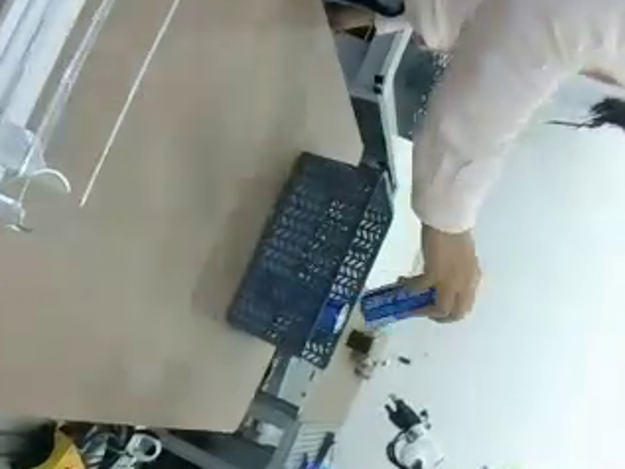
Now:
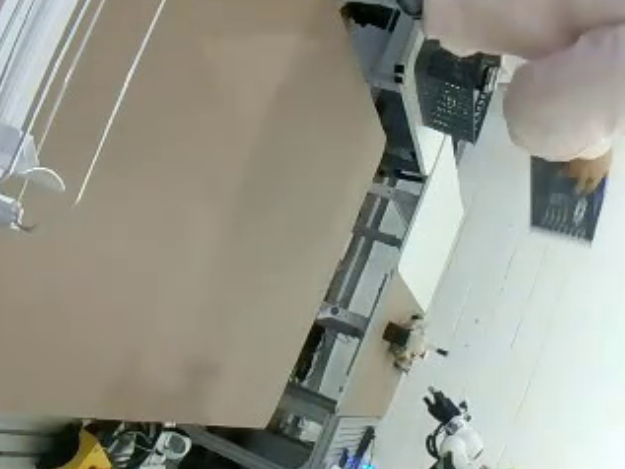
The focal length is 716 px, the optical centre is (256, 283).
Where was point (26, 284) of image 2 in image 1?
[19, 285]
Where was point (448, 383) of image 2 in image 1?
[409, 391]
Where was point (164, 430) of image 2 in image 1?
[136, 432]
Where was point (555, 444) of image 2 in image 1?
[513, 454]
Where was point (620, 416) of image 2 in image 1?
[578, 428]
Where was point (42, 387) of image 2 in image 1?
[28, 388]
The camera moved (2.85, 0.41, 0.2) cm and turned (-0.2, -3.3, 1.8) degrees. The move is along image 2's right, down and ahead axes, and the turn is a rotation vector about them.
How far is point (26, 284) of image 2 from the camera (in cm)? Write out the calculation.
Match in image 1: (19, 285)
Lens distortion: too large to triangulate
Depth by eye ≈ 56.1 cm
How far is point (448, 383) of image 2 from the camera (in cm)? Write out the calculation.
Match in image 1: (409, 391)
Lens distortion: too large to triangulate
Depth by eye ≈ 429.0 cm
